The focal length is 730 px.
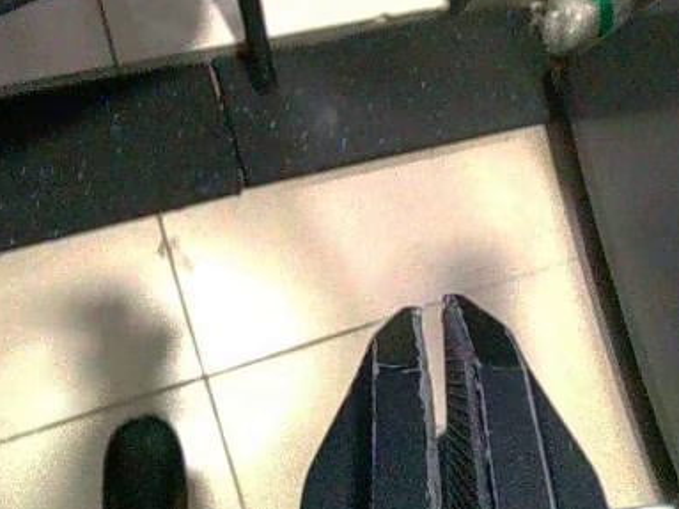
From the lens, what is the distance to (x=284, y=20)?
683mm

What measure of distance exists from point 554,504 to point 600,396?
74.6 centimetres

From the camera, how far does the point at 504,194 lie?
0.764 m

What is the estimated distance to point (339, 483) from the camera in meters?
0.077

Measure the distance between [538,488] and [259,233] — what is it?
0.625 metres

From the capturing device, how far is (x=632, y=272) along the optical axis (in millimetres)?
687

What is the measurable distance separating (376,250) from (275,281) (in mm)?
107

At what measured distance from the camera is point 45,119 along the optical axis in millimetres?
639

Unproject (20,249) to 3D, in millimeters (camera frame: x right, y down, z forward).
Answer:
(-282, -5, 633)

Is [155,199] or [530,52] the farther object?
[530,52]

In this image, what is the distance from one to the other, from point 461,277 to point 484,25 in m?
0.273

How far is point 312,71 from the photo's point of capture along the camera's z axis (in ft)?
2.319

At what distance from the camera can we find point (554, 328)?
76.0 cm

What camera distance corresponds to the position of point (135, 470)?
61.4 cm

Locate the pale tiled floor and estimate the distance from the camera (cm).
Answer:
(0, 399), 61.9 cm

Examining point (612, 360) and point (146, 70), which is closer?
point (146, 70)

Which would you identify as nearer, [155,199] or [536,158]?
[155,199]

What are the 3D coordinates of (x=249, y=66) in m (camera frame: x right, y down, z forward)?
(-0.087, -0.181, 0.687)
